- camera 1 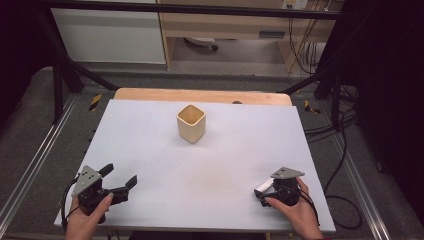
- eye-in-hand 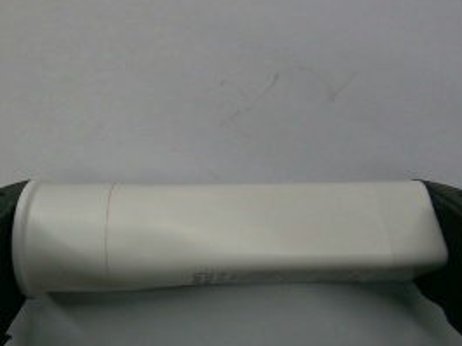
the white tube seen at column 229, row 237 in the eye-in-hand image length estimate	8 centimetres
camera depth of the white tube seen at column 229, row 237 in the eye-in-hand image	7 centimetres
